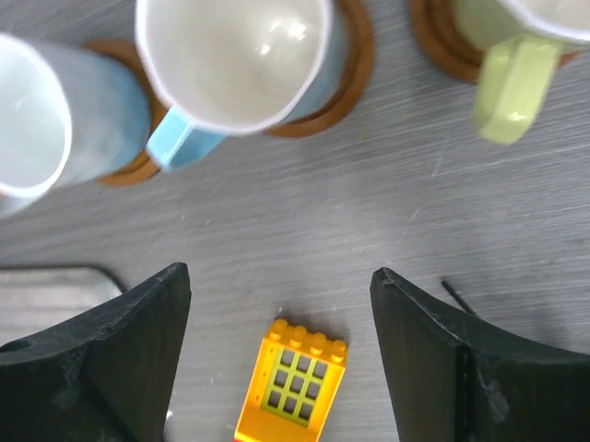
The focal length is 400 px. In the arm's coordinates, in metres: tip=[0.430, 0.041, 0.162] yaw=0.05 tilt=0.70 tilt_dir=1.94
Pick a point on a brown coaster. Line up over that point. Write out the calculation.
Brown coaster: at (350, 82)
Going straight down, the gripper lands at: (333, 207)
Offset right in the picture ≈ 0.010 m
Offset up in the picture ≈ 0.085 m
Picture right, in the arm's axes = (cos(yaw), sin(yaw)) = (cos(0.05), sin(0.05)) = (0.999, 0.050)
Picture up, in the arm's axes = (-sin(yaw), cos(yaw)) = (-0.050, 0.999)
Move = offset right × picture right + offset up × picture up = 0.010 × (0.999, 0.050) + 0.085 × (-0.050, 0.999) = (0.006, 0.085) m
New position = tip + move = (0.430, 0.041) + (0.006, 0.085) = (0.436, 0.126) m
Length of the move = √(0.006² + 0.085²) = 0.085 m
Lined up to begin with (within 0.02 m)? 0.085 ≥ 0.02, so no
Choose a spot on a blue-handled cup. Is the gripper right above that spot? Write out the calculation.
Blue-handled cup: at (244, 57)
Going straight down, the gripper lands at: (333, 207)
Offset right in the picture ≈ -0.048 m
Offset up in the picture ≈ 0.097 m
Picture right, in the arm's axes = (cos(yaw), sin(yaw)) = (cos(0.05), sin(0.05)) = (0.999, 0.050)
Picture up, in the arm's axes = (-sin(yaw), cos(yaw)) = (-0.050, 0.999)
Move = offset right × picture right + offset up × picture up = -0.048 × (0.999, 0.050) + 0.097 × (-0.050, 0.999) = (-0.053, 0.095) m
New position = tip + move = (0.430, 0.041) + (-0.053, 0.095) = (0.377, 0.136) m
Length of the move = √((-0.053)² + 0.095²) = 0.109 m
Lined up (within 0.02 m)? 0.109 ≥ 0.02, so no
